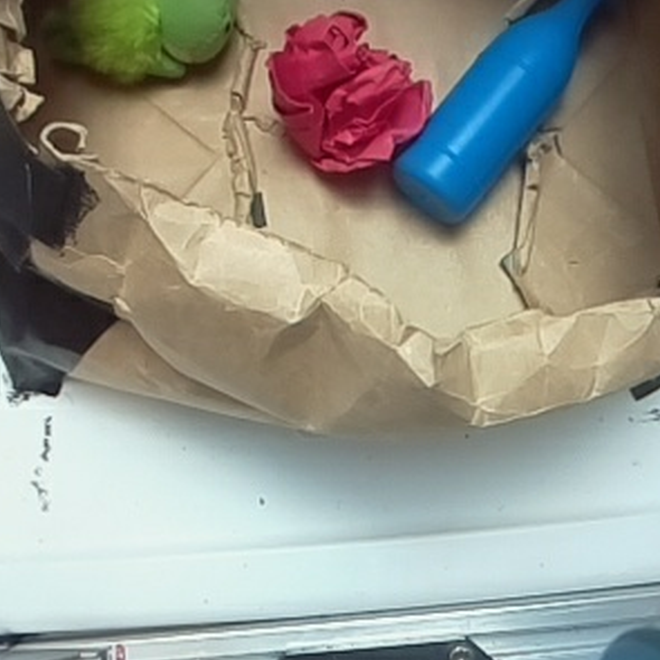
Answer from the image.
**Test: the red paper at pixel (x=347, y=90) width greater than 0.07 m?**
no

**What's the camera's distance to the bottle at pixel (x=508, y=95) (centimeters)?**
approximately 26.0 cm

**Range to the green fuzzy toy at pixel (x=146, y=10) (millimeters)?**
approximately 259 mm

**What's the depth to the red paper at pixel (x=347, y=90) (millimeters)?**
approximately 253 mm

